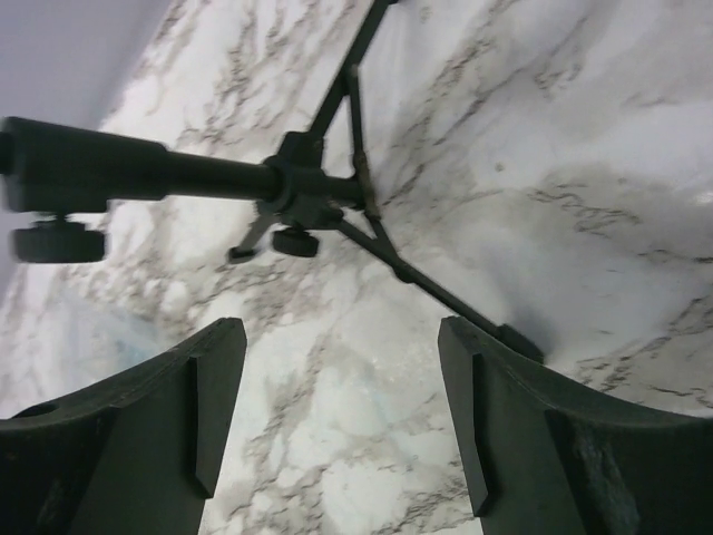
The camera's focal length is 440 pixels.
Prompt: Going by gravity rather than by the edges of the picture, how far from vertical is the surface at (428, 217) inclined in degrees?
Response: roughly 90°

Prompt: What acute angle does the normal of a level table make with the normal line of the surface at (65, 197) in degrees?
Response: roughly 89°

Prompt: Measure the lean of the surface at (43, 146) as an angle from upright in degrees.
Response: roughly 3°

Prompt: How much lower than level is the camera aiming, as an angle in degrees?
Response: roughly 53°

